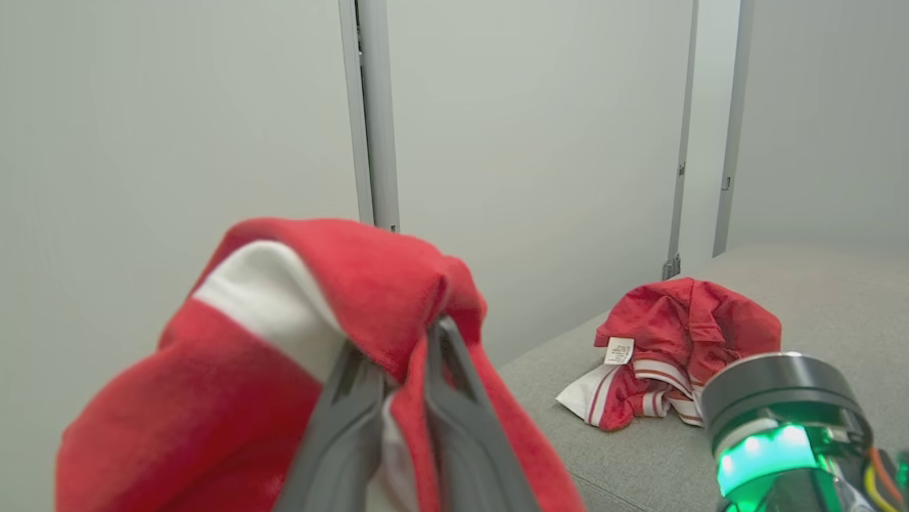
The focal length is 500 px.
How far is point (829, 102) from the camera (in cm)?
106.3
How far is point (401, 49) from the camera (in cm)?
71.7
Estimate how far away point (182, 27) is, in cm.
52.6
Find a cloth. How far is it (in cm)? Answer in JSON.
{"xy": [695, 327], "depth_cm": 44.8}
